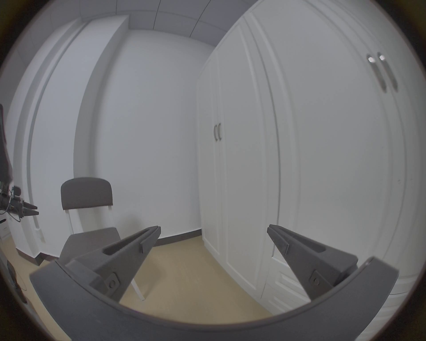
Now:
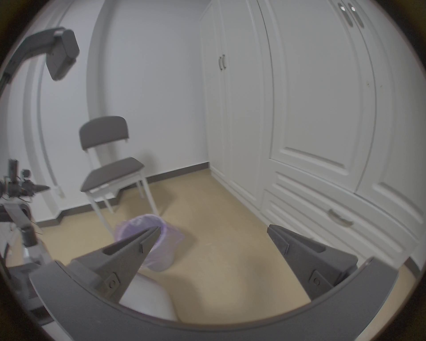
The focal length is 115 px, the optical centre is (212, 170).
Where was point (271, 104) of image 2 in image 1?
[276, 198]
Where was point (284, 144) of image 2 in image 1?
hidden
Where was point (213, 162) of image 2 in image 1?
[207, 234]
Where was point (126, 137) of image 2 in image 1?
[110, 204]
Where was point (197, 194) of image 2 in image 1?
[187, 272]
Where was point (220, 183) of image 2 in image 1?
[214, 257]
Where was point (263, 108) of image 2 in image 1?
[266, 200]
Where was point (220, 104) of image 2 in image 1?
[215, 179]
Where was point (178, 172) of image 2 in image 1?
[167, 239]
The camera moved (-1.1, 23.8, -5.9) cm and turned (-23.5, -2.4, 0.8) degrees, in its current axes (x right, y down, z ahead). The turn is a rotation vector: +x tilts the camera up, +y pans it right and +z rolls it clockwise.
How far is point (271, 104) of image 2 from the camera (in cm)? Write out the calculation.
Same point in image 1: (276, 198)
Lens distortion: too large to triangulate
Depth by eye ~ 44.2 cm
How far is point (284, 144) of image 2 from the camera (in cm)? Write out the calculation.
Same point in image 1: hidden, so can't triangulate
Depth by eye ~ 44.7 cm
